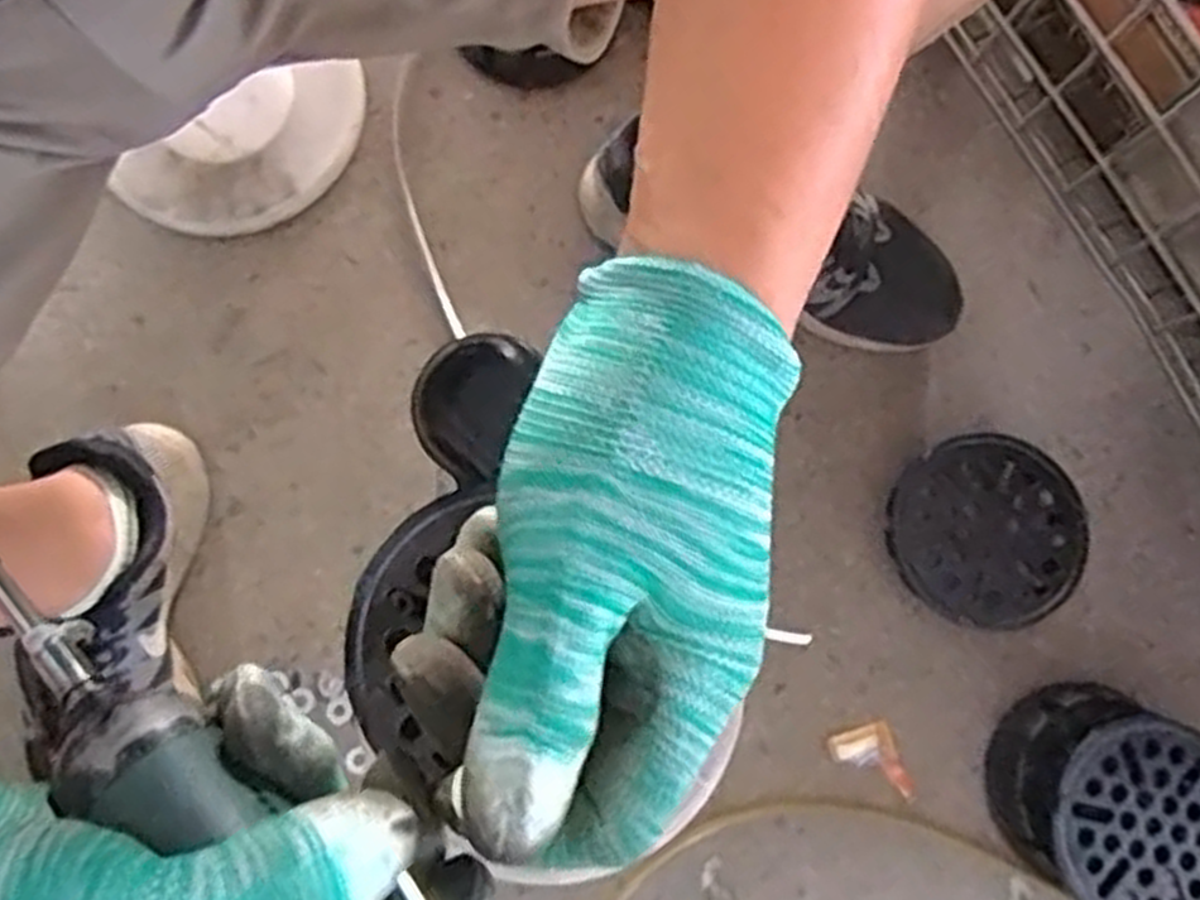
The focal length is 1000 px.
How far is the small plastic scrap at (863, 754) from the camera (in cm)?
70.3
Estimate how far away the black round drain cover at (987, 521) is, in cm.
71.6
